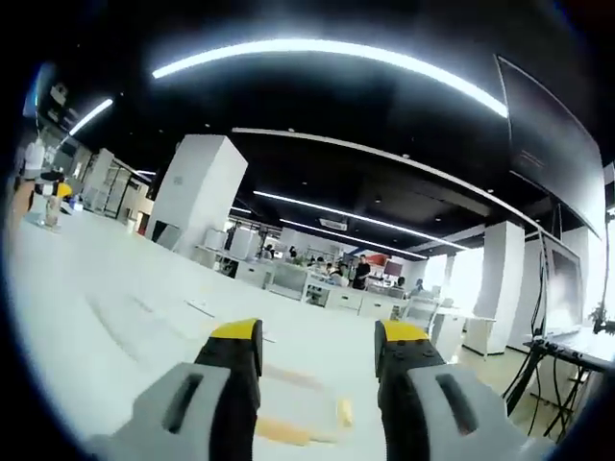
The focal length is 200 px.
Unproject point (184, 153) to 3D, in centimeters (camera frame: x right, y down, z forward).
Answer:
(-243.0, -148.4, 290.3)

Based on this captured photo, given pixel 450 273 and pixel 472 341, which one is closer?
pixel 472 341

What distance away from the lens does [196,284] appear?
66.9cm

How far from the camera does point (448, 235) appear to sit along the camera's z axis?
469.2 centimetres

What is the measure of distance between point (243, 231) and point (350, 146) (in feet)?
6.426

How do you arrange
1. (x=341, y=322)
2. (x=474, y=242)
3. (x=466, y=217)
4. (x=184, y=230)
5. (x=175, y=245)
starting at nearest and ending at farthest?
1. (x=341, y=322)
2. (x=175, y=245)
3. (x=184, y=230)
4. (x=466, y=217)
5. (x=474, y=242)

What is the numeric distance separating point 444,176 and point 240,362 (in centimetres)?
342.5

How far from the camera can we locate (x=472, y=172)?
8.026 ft

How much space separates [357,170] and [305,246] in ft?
7.210

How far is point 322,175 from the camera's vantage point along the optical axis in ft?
12.602

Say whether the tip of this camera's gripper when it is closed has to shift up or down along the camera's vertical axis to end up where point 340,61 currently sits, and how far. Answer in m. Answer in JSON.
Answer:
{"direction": "up", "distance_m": 1.875}

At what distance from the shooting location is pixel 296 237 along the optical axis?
15.910 feet

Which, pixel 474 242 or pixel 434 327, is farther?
pixel 474 242

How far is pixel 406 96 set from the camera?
1.751 meters

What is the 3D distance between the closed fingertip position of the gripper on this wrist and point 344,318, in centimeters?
86.6

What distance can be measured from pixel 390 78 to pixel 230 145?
109.86 inches

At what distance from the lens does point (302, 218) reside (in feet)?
15.874

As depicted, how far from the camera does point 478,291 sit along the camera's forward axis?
321.6cm

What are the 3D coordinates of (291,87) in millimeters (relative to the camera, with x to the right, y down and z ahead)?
(-331, -1828, 2034)

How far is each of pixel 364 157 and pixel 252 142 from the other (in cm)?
199.5

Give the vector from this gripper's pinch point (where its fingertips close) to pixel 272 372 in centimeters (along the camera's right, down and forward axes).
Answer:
(-9.3, 18.9, 16.6)

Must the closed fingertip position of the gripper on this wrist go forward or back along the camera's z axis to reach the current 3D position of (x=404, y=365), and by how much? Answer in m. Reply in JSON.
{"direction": "back", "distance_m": 0.065}

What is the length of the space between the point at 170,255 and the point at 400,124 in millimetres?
2784

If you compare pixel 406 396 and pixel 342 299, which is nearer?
pixel 406 396

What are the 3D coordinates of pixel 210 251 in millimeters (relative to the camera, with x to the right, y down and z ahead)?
(-1493, 233, 2543)

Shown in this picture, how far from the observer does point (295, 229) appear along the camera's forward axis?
4.919 metres

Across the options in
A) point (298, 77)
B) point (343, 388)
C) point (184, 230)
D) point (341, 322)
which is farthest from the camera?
point (184, 230)
